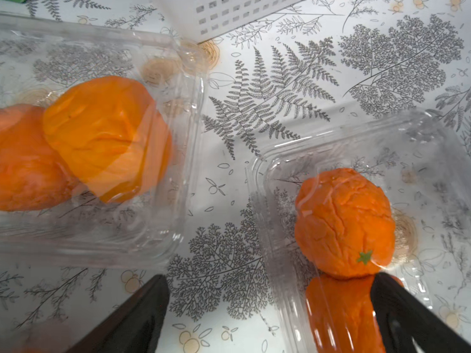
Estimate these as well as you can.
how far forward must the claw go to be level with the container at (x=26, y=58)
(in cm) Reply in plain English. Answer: 15.0 centimetres from the fingertips.
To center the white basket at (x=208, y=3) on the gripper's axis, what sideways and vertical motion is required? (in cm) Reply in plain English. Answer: That's 4.4 centimetres to the left and 11.5 centimetres up.
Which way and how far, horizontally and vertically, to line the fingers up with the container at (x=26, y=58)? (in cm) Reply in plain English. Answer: That's 21.8 centimetres to the left and 7.8 centimetres up.
